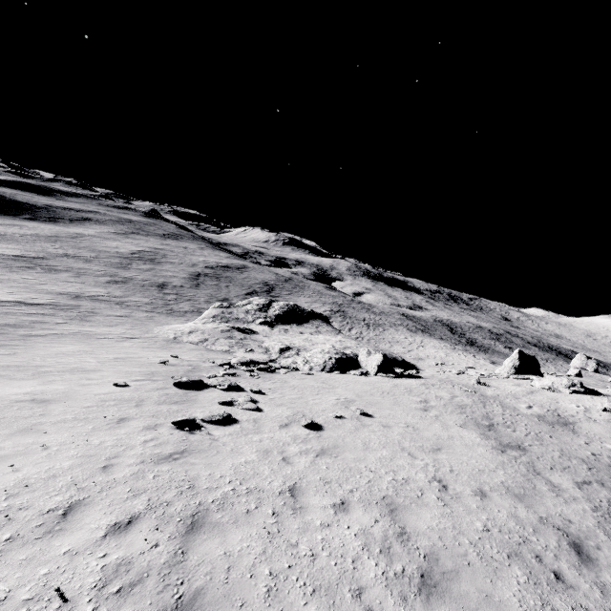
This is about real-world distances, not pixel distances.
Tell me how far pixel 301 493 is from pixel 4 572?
15.8 feet

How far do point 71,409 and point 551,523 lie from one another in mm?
13627

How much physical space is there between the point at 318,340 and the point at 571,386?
22.0m

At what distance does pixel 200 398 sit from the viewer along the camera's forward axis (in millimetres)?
12328

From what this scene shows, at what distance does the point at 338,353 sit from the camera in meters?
26.7

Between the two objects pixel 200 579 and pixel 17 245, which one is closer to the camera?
pixel 200 579

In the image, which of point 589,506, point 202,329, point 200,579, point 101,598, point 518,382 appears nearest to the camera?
point 101,598

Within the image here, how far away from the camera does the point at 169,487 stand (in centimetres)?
633

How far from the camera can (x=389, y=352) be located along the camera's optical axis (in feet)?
121

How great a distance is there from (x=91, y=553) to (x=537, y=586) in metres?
7.40

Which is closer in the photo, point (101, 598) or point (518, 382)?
point (101, 598)

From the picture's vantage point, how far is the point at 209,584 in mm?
4332

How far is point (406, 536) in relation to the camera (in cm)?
596

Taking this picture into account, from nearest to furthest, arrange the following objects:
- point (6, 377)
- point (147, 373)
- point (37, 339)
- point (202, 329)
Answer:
point (6, 377) < point (147, 373) < point (37, 339) < point (202, 329)

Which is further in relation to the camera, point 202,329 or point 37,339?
point 202,329

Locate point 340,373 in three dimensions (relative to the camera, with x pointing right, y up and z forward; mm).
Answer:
(2727, -5342, 23906)

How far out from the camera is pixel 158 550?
4762 mm

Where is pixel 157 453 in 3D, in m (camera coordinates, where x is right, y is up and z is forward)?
(-3.69, -3.69, 7.59)

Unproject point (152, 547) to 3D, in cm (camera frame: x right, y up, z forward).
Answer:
(-241, -380, 480)

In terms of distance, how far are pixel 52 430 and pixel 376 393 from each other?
45.6ft

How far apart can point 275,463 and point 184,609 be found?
402cm

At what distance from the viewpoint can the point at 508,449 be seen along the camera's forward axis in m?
11.4

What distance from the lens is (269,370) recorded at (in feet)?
71.1
